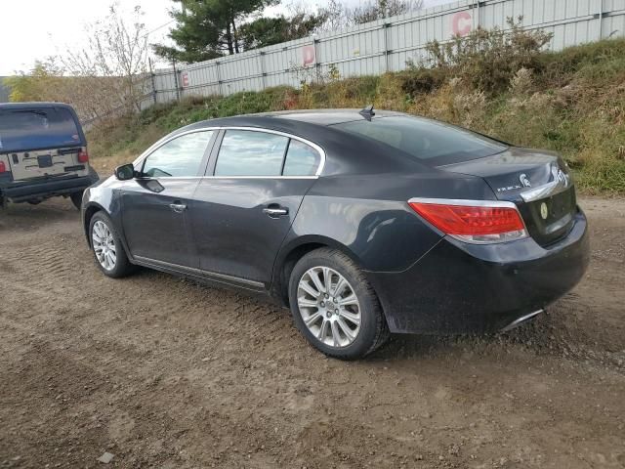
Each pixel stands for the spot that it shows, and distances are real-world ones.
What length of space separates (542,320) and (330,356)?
1504 mm

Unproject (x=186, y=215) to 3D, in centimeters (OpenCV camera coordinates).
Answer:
(-99, -15, 426)

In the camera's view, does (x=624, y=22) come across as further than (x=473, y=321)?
Yes

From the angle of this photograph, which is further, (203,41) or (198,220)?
(203,41)

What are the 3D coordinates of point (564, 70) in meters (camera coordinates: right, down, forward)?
(5.14, -3.33, 11.13)

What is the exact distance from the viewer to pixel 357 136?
11.5ft

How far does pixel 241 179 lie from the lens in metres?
3.92

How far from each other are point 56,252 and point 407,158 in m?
5.19

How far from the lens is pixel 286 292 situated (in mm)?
3715

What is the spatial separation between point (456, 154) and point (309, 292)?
1.28 metres

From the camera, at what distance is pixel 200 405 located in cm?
310

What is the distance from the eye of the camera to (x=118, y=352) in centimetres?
382

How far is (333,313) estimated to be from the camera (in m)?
3.41

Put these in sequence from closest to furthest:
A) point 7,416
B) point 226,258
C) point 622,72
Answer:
point 7,416 → point 226,258 → point 622,72

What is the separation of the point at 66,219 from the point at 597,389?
27.4 ft

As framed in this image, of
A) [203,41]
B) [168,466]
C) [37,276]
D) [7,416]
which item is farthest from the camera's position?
[203,41]

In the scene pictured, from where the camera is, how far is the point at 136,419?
299cm

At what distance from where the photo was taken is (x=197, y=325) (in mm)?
4180

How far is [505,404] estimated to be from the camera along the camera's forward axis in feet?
9.44

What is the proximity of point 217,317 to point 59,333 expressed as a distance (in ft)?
3.96

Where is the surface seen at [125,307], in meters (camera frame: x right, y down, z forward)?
(-1.60, 0.62, 4.67)

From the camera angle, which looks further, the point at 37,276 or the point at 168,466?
the point at 37,276

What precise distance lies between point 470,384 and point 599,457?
2.59 feet
